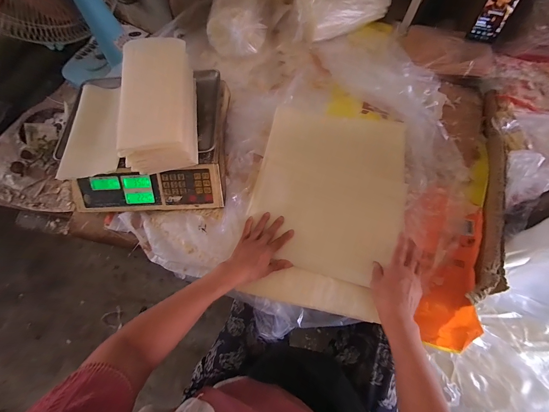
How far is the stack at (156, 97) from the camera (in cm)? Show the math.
Edge pixels: (153, 37), (157, 173)
True span ≈ 26.4 cm
Span in pixels = sqrt((157 - 153)^2 + (173 - 37)^2) = 136 px
Focal length ≈ 240 px
Depth = focal length * true span / span in pixels = 240 * 26.4 / 136 = 46.6 cm
